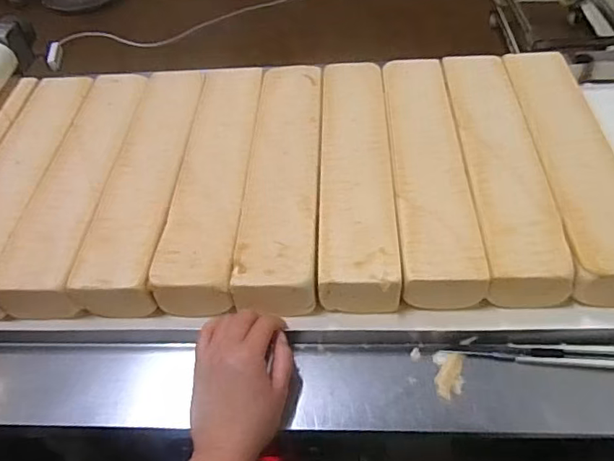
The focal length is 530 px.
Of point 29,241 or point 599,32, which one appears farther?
point 599,32

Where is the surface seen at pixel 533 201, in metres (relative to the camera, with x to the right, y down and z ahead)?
(0.225, -0.028, 0.531)

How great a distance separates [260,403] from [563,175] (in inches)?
15.09

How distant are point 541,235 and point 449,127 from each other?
178 millimetres

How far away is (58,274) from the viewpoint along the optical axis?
0.507m

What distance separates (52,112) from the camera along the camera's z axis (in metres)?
0.690

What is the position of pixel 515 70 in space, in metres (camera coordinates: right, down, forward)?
(0.268, -0.206, 0.687)

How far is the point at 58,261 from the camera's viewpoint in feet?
1.696

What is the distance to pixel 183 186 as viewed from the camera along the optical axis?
576 millimetres

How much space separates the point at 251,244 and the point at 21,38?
0.510 metres

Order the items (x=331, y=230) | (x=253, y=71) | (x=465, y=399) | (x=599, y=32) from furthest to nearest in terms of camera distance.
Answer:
1. (x=599, y=32)
2. (x=253, y=71)
3. (x=331, y=230)
4. (x=465, y=399)

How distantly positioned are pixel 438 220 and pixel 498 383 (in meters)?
0.160

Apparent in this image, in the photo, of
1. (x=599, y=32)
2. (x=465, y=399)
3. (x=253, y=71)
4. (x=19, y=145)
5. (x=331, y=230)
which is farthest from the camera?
(x=599, y=32)

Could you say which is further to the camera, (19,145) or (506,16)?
(506,16)

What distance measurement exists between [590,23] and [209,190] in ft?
8.002

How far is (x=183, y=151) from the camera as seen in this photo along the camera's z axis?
61.8 cm

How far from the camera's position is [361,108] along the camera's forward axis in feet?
2.133

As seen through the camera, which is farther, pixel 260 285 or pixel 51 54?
pixel 51 54

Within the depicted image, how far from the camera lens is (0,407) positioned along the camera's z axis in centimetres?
61.7

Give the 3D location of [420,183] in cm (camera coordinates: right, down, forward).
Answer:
(11.8, -4.9, 55.7)

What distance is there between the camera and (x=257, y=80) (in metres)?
0.703

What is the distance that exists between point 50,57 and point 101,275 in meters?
2.445

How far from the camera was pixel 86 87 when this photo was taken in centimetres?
71.9
